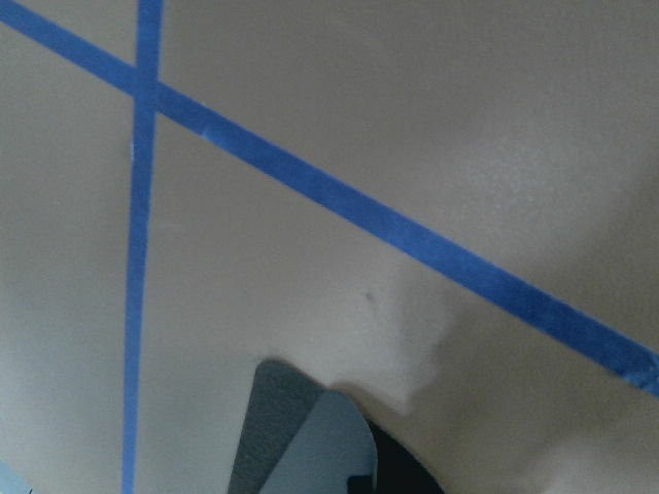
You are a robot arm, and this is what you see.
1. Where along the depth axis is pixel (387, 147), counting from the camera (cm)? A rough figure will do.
12 centimeters
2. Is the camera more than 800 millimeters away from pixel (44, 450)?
no
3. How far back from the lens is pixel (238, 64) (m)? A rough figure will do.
0.14 meters
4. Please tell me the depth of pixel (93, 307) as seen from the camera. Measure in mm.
233 millimeters
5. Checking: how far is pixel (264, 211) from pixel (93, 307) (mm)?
130 millimeters
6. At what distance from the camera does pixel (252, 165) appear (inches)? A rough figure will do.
6 inches
